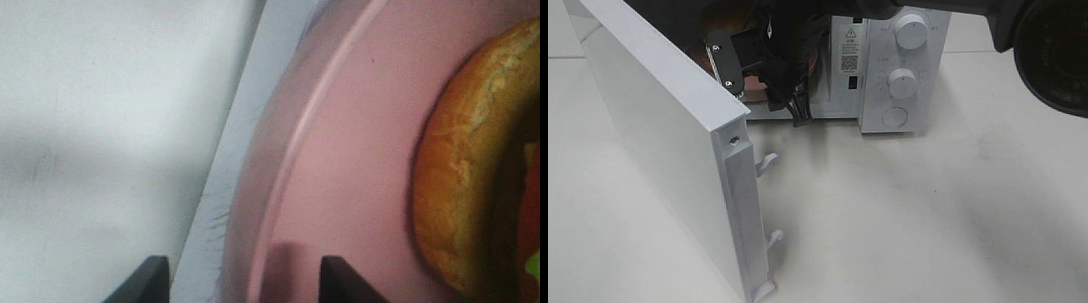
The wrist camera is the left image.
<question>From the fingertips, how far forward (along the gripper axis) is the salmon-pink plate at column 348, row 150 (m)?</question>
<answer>0.051 meters</answer>
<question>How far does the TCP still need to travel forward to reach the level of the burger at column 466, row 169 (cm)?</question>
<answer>5.2 centimeters</answer>
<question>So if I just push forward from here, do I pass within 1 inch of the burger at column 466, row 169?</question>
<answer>no</answer>
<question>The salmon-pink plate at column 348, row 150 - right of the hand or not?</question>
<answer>yes</answer>
